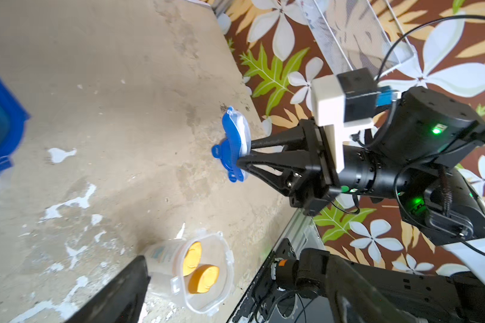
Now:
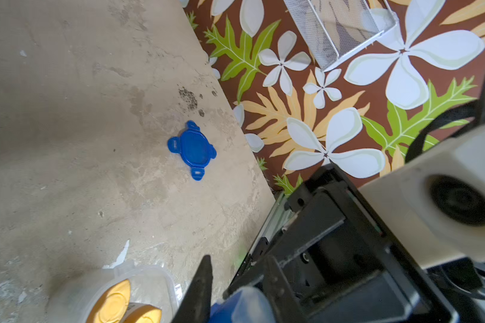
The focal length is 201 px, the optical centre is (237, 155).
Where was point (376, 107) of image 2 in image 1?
hidden
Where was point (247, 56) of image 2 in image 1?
[277, 77]
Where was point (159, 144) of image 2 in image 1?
[206, 150]
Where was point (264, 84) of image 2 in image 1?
[291, 102]
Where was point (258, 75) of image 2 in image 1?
[286, 93]
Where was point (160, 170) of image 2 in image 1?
[206, 171]
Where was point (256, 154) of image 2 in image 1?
hidden
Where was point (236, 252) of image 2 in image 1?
[262, 247]
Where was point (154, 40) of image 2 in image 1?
[203, 65]
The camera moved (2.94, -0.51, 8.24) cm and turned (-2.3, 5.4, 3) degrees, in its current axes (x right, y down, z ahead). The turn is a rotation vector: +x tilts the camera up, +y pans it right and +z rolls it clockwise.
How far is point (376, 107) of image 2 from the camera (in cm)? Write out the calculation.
In image 1: hidden, so can't triangulate
Depth ≈ 48.3 cm
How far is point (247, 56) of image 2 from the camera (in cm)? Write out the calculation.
In image 1: (277, 77)
Lens distortion: small, but non-square pixels can throw off triangulation
Depth ≈ 60.5 cm
